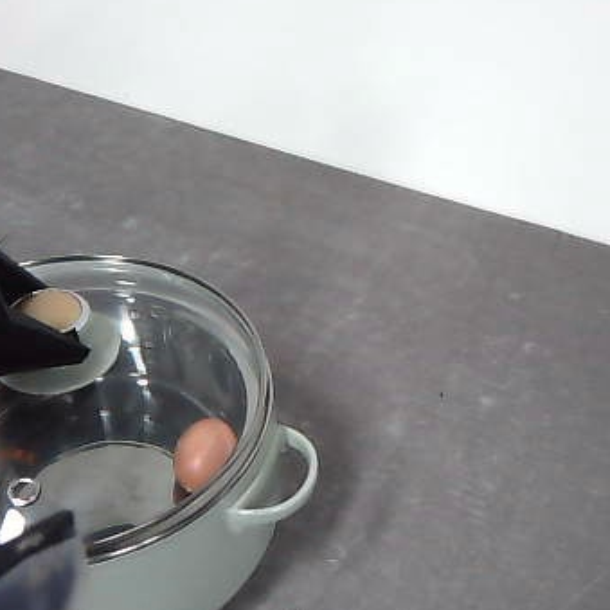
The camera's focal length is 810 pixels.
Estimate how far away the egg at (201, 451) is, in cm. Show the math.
Physical size: about 5.0 cm
Edge pixels: (176, 479), (227, 423)
Apparent size = sqrt((227 - 176)^2 + (479 - 423)^2) = 76 px
Distance from the camera = focal length * physical size / apparent size = 810 * 5.0 / 76 = 53.3 cm
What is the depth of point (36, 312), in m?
0.46
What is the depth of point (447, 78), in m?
0.80
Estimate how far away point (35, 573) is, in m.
0.11
